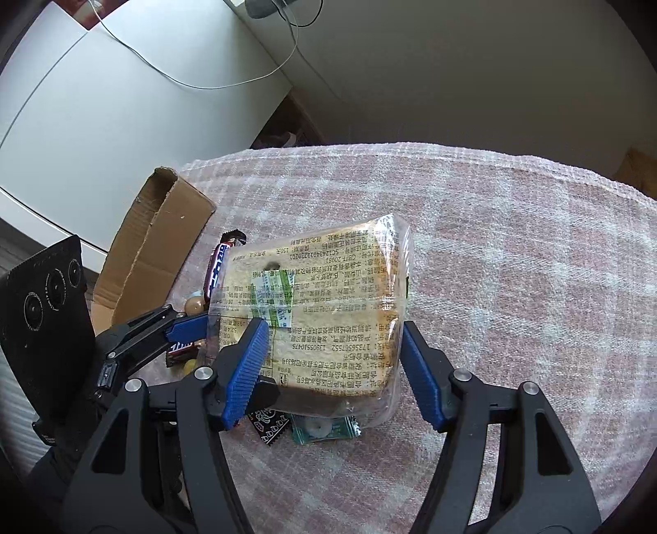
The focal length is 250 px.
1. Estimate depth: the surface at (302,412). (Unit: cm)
Approximately 11.5 centimeters.
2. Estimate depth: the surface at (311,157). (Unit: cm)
Approximately 23.4 centimeters.
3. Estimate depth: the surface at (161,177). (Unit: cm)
Approximately 32.9 centimeters.
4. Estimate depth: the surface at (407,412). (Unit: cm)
Approximately 12.0 centimeters.
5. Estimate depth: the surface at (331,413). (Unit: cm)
Approximately 10.7 centimeters.
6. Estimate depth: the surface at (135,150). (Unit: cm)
Approximately 33.5 centimeters.
